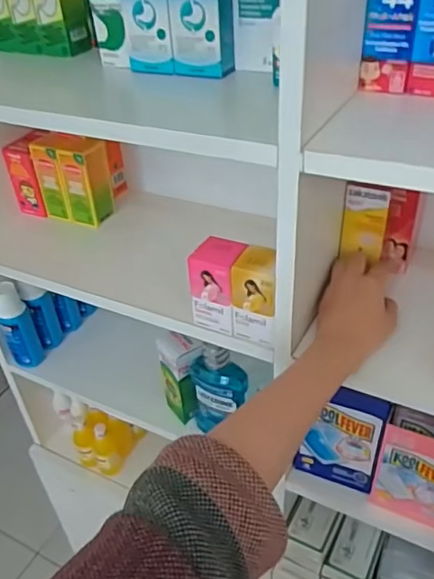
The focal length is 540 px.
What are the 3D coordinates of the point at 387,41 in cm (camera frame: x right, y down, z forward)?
(14.8, -21.5, 49.0)

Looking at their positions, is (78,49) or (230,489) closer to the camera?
(230,489)

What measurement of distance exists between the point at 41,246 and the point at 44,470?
0.48 metres

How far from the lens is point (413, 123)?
51.6cm

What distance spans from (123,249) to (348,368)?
41.1 cm

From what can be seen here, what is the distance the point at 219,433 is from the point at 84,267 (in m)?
0.45

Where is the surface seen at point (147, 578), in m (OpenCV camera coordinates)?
(-0.037, 0.156, 0.282)

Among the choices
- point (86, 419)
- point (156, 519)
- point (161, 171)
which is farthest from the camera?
point (86, 419)

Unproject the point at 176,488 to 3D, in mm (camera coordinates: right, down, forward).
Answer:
(-26, 129, 344)

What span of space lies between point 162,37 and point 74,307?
488 mm

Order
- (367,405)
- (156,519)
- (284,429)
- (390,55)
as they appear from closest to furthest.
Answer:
(156,519) < (284,429) < (390,55) < (367,405)

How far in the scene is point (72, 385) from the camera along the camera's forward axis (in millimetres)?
983

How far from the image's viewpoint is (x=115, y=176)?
0.84m

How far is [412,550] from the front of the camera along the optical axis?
0.77m

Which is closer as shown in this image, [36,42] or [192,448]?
[192,448]

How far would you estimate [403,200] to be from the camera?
0.61 m

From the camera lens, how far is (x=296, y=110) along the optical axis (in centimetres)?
40.8

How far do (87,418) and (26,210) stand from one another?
365mm

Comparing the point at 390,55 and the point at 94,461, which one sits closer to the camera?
the point at 390,55

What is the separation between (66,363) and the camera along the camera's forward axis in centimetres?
95.8

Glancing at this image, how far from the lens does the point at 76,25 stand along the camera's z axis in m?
0.68

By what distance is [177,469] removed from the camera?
0.35m

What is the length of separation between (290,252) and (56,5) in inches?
16.91
